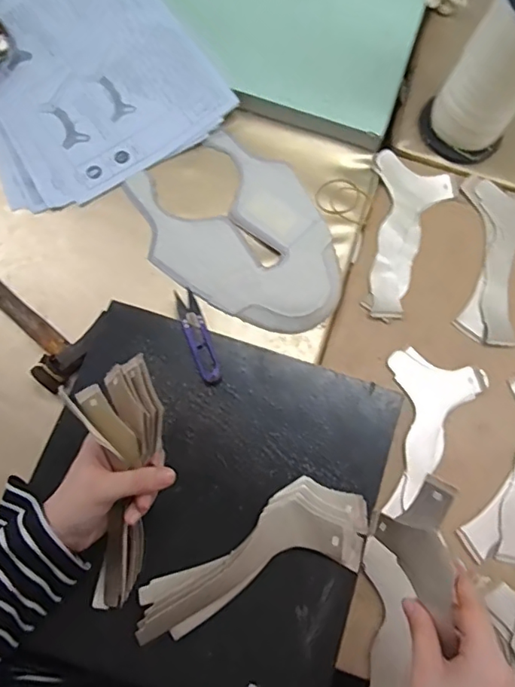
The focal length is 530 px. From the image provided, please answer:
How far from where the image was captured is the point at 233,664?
0.434m

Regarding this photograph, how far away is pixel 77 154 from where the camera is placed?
0.575 meters

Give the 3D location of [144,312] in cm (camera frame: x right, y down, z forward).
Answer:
(-11.0, -3.0, 51.7)

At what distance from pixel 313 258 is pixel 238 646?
36.4 cm

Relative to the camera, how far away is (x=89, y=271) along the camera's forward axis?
539 millimetres

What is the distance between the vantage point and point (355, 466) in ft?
1.581

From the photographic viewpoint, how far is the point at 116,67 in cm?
58.4

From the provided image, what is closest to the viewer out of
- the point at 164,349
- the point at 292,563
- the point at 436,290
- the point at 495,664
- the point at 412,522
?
the point at 495,664

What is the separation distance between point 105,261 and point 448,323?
36.1 cm

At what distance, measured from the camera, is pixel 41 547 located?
417mm

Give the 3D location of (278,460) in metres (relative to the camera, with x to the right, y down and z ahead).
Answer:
(0.020, 0.107, 0.482)

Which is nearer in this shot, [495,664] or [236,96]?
[495,664]

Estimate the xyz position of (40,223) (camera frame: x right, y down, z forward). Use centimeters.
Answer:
(-23.0, -12.7, 56.1)

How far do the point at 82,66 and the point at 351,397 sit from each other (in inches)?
18.13

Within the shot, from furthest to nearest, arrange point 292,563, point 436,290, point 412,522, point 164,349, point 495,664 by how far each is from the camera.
point 436,290
point 164,349
point 292,563
point 412,522
point 495,664

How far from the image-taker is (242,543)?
0.452 meters

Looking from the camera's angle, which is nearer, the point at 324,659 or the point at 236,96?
the point at 324,659

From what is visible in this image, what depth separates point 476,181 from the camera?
1.947ft

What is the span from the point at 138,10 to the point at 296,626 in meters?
0.637

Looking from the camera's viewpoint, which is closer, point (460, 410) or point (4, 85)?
point (460, 410)

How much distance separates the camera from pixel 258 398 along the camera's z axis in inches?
19.57

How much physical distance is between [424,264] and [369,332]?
10.0 centimetres

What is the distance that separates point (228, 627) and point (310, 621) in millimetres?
69
